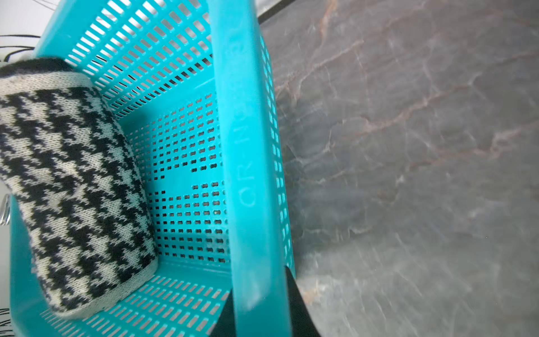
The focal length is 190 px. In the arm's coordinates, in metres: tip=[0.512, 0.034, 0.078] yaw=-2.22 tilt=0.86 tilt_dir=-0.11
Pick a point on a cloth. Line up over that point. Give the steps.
Cloth: at (70, 174)
Spot straight below the gripper: (308, 254)
Offset right in the picture ≈ -0.165 m
Offset up in the picture ≈ 0.057 m
Picture right, in the arm's axes = (cos(yaw), sin(yaw)) = (cos(-2.22), sin(-2.22)) = (-0.605, -0.797)
Picture up, in the arm's axes = (-sin(yaw), cos(yaw)) = (0.797, -0.605)
Move = offset right * picture right + offset up * picture up = -0.165 * (-0.605, -0.797) + 0.057 * (0.797, -0.605) = (0.145, 0.097) m
Target = tip + move = (0.512, 0.034) + (0.145, 0.097) = (0.657, 0.131) m
Distance to move = sqrt(0.145^2 + 0.097^2) = 0.174 m
Lined up to begin with (within 0.02 m)? 0.174 >= 0.02, so no
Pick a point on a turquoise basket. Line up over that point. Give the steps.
Turquoise basket: at (184, 83)
Spot straight below the gripper: (308, 254)
Offset right in the picture ≈ -0.101 m
Offset up in the picture ≈ 0.146 m
Picture right, in the arm's axes = (cos(yaw), sin(yaw)) = (cos(-2.22), sin(-2.22)) = (-0.605, -0.797)
Picture up, in the arm's axes = (-sin(yaw), cos(yaw)) = (0.797, -0.605)
Move = offset right * picture right + offset up * picture up = -0.101 * (-0.605, -0.797) + 0.146 * (0.797, -0.605) = (0.177, -0.008) m
Target = tip + move = (0.512, 0.034) + (0.177, -0.008) = (0.689, 0.026) m
Distance to move = sqrt(0.177^2 + (-0.008)^2) = 0.177 m
Lined up to begin with (within 0.02 m)? 0.177 >= 0.02, so no
